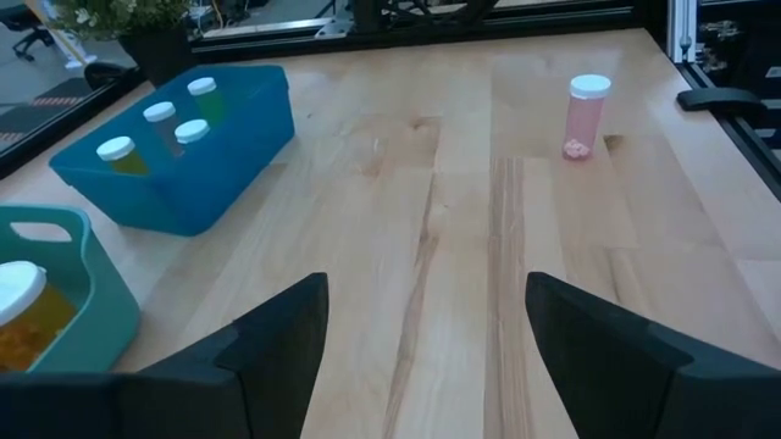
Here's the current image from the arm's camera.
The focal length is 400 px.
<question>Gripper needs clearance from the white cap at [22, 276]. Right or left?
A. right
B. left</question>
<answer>A. right</answer>
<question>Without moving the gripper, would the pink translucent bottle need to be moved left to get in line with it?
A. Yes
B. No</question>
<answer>A. Yes</answer>
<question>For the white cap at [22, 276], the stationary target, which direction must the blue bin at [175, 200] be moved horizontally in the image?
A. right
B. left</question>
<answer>B. left</answer>
